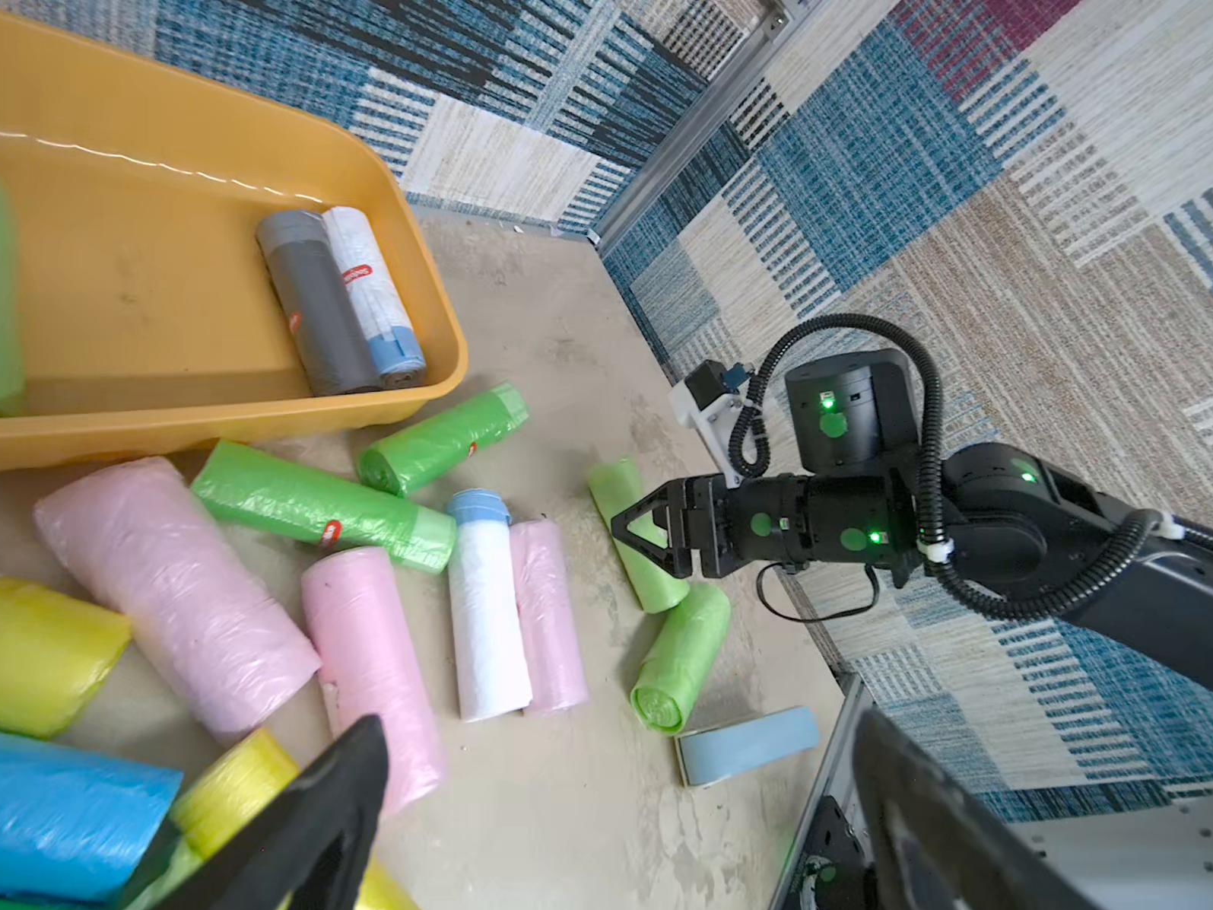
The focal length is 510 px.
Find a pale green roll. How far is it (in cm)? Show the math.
Pixel: (675, 667)
Opposite edges: (654, 643), (710, 670)
Span in pixels = sqrt((710 - 654)^2 + (670 - 643)^2) = 62 px
Real span ≈ 5.5 cm
Distance = focal length * real span / span in pixels = 510 * 5.5 / 62 = 45.2 cm
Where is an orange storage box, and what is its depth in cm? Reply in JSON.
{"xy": [143, 163], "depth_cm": 35.4}
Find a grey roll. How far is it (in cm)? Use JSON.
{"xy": [331, 344], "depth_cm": 35.7}
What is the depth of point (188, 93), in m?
0.34
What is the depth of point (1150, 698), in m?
0.53
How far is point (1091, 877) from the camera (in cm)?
33.0
